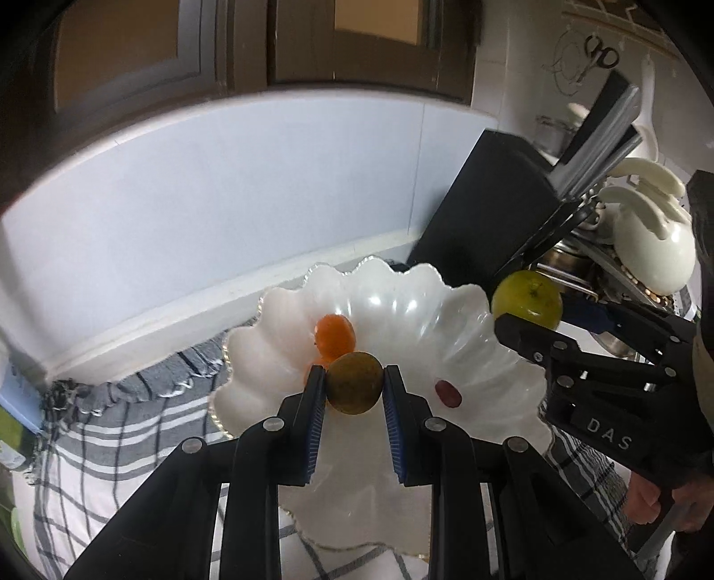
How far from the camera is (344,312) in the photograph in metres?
0.301

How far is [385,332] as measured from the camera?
305mm

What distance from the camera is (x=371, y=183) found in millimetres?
315

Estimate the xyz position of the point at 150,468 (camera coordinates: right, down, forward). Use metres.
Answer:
(-0.200, 0.162, 0.176)

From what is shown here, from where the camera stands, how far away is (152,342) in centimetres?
25.5

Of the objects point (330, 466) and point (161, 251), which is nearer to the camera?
point (330, 466)

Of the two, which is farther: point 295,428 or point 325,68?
point 325,68

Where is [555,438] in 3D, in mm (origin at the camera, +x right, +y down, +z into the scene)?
(219, 146, 210)

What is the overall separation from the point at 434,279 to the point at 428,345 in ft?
0.241

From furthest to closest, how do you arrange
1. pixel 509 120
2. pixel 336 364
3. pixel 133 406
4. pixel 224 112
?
pixel 509 120 → pixel 133 406 → pixel 224 112 → pixel 336 364

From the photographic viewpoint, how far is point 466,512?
1.73 inches

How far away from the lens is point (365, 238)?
0.368 metres

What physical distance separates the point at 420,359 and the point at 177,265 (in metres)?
0.277

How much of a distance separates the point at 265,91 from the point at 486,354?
1.227 feet

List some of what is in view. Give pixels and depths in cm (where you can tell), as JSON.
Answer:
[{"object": "checked cloth", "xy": [111, 429]}, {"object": "white scalloped bowl", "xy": [401, 313], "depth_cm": 30.7}, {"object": "small brownish-green fruit", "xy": [354, 382], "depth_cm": 10.7}, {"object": "red grape", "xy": [446, 393], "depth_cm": 24.2}, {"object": "white kettle", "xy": [647, 249]}]

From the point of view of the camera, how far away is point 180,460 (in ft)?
0.187

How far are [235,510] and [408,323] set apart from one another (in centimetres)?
27.6

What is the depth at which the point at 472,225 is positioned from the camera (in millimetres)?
267
